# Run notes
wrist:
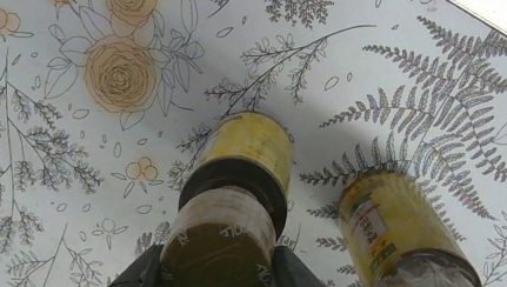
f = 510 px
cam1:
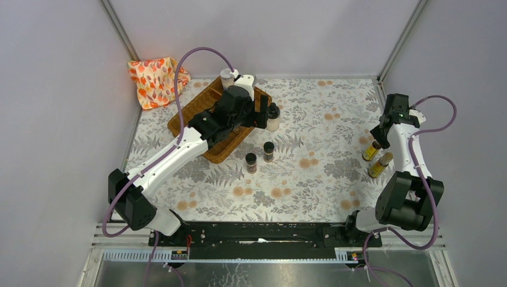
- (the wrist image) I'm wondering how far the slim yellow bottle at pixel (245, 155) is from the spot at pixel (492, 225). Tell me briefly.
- Approximately 16.7 cm.
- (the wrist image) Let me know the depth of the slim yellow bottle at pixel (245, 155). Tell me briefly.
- The slim yellow bottle at pixel (245, 155) sits about 16.9 cm away.
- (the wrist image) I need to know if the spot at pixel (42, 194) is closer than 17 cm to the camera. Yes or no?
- No
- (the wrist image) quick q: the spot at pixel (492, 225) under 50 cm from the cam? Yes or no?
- Yes
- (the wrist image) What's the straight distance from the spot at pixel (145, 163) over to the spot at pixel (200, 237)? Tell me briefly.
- Approximately 16.2 cm.
